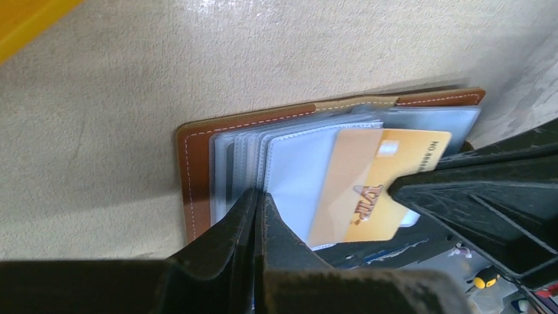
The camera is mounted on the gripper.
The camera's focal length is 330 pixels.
<question>Looking at the image, how far left or right of the fingertips is the wallet at (196, 132)? Roughly is fine.</question>
<answer>Left: 2cm</answer>
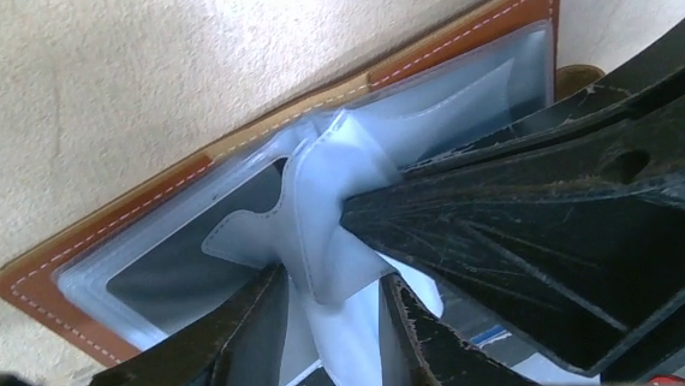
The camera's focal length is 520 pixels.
<question>Looking at the image, how far left or right of the fingertips is the brown card holder at (525, 6)? Roughly is fine.</question>
<answer>Right: 5cm</answer>
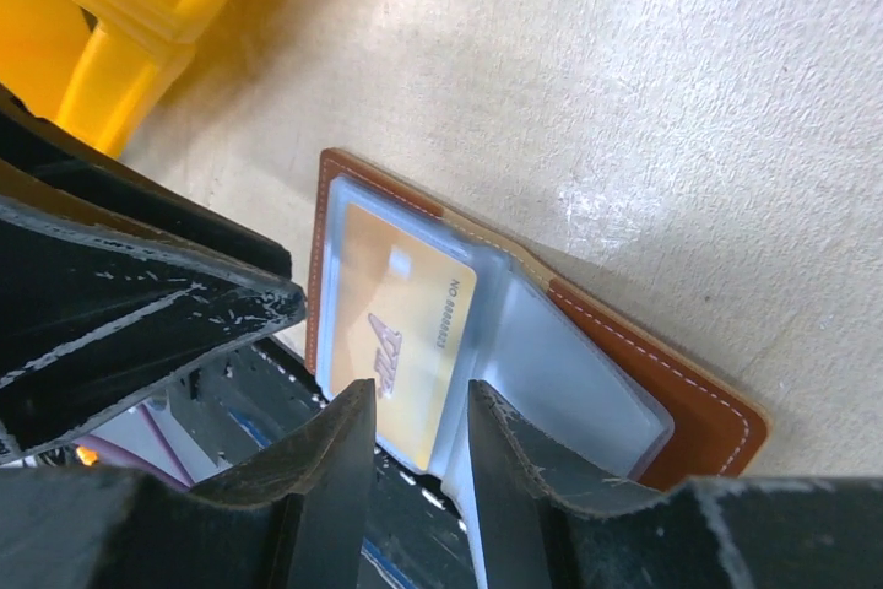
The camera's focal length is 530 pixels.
<question>Looking at the image, how far left or right of the fingertips is the brown card holder at (720, 435)? Roughly is fine.</question>
<answer>Right: 7cm</answer>
